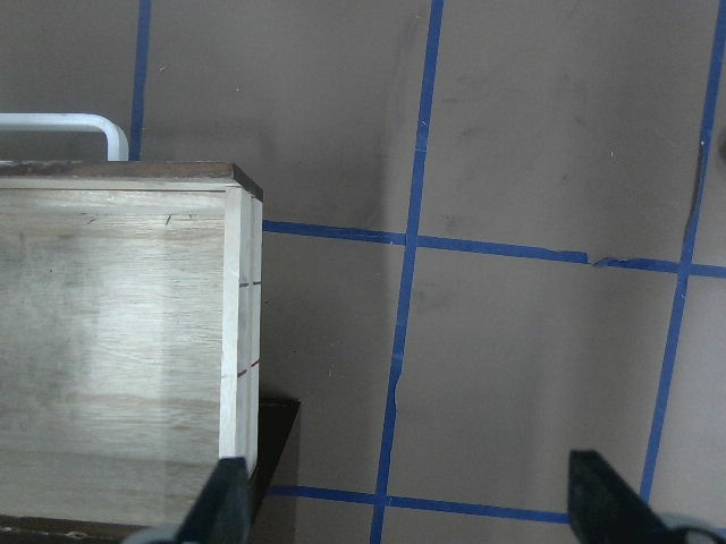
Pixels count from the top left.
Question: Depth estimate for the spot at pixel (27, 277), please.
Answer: 0.348 m.

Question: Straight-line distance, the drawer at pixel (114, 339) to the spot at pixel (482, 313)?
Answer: 0.294 m.

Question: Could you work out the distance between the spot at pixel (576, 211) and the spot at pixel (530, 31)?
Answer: 0.156 m.

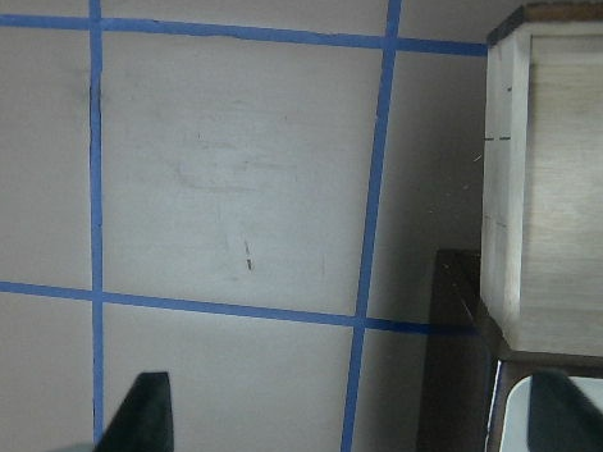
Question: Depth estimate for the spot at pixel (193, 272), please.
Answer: 0.530 m.

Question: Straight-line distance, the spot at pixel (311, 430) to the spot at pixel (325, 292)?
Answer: 0.136 m.

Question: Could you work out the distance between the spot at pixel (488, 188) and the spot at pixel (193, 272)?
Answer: 0.272 m.

